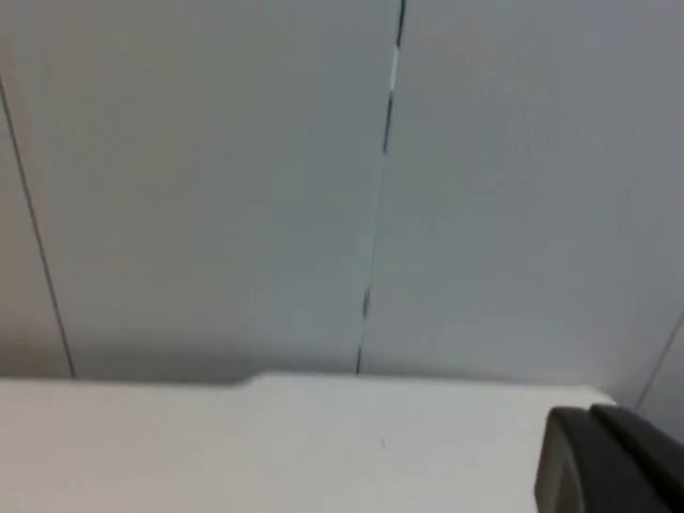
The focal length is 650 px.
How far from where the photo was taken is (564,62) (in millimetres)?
680

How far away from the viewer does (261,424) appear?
2.701ft

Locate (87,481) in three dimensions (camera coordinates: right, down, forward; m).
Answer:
(-0.284, 0.231, 0.736)

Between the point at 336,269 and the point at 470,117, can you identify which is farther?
the point at 336,269

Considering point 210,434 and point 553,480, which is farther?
point 210,434

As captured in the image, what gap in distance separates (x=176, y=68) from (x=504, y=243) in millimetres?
430

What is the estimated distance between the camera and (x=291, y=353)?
91.1cm

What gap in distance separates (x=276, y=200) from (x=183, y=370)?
0.31 m

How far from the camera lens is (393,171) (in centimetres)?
74.5

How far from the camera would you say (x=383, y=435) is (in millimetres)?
826

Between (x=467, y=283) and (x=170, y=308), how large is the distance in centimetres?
39.0

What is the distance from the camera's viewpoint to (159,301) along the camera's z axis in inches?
33.64

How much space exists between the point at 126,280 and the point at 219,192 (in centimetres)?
18.2

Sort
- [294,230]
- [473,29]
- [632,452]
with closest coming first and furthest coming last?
[632,452], [473,29], [294,230]

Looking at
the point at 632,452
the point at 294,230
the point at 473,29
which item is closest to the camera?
the point at 632,452

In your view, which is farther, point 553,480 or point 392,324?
point 392,324

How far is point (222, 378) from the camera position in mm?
940

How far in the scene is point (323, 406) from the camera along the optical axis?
0.86 m

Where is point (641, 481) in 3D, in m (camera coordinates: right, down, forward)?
(0.043, 0.029, 0.094)

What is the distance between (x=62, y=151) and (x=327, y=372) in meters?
0.45

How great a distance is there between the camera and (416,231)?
0.79 m

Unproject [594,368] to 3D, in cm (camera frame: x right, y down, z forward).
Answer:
(36.0, 13.2, 93.1)

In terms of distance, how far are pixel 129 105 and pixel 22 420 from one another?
40.5 centimetres
